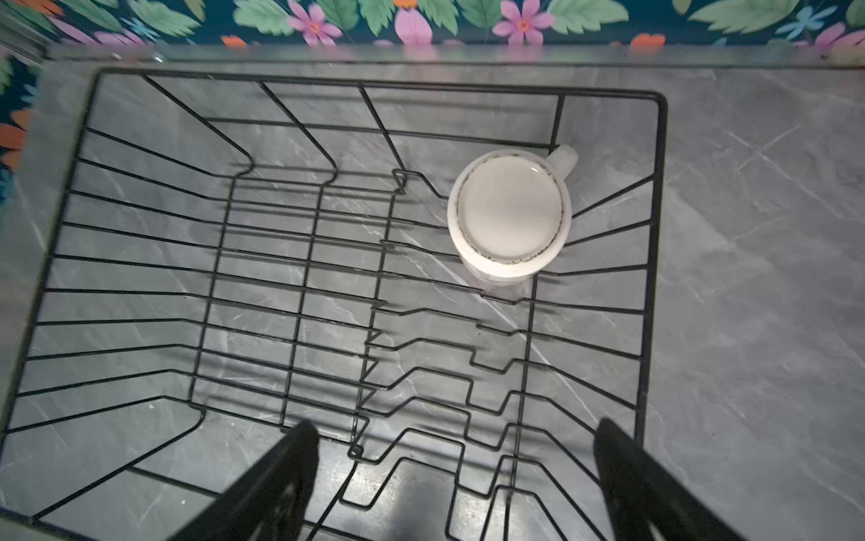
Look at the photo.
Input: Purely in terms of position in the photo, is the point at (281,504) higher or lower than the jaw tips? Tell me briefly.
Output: In the photo, the point at (281,504) appears lower than the jaw tips.
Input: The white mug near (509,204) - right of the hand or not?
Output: Yes.
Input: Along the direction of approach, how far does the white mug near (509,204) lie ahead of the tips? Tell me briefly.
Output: Roughly 12.9 cm ahead of the tips.
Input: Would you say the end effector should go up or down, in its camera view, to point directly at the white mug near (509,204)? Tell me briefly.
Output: I'd say up.
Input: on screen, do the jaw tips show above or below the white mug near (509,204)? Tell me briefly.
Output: In the image, the jaw tips are below the white mug near (509,204).
